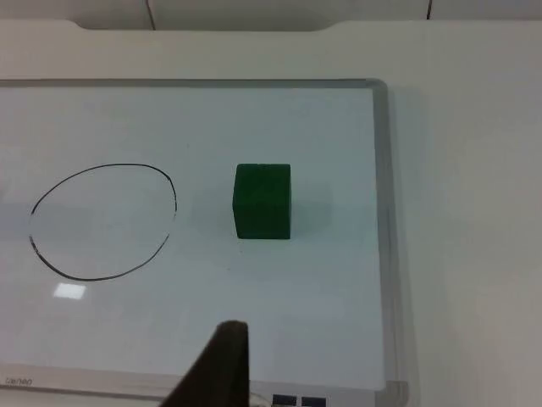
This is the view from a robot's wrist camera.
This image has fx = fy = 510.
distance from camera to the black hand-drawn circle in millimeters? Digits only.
548

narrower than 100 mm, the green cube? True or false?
true

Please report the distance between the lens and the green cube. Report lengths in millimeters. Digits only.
437

